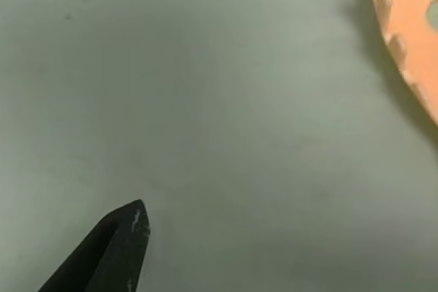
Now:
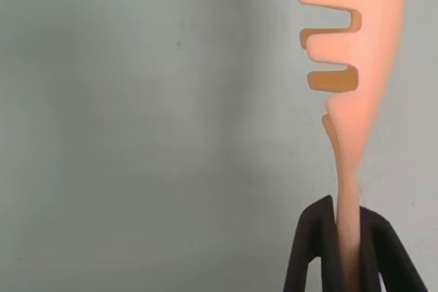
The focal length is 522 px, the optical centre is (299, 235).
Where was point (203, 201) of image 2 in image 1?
hidden
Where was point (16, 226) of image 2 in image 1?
out of view
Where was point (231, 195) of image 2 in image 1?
[154, 212]
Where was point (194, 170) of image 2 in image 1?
[105, 181]
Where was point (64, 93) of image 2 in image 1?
out of view
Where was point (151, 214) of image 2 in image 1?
[51, 244]
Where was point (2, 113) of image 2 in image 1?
out of view
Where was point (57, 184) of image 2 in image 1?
out of view
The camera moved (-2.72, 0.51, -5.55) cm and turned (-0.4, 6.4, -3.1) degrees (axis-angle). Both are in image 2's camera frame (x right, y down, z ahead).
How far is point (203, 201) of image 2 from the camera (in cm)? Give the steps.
Match in image 1: hidden, so can't triangulate
Depth ≈ 18.3 cm
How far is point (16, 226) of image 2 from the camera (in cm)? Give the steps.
Match in image 1: out of view, so can't triangulate
Depth ≈ 17.9 cm
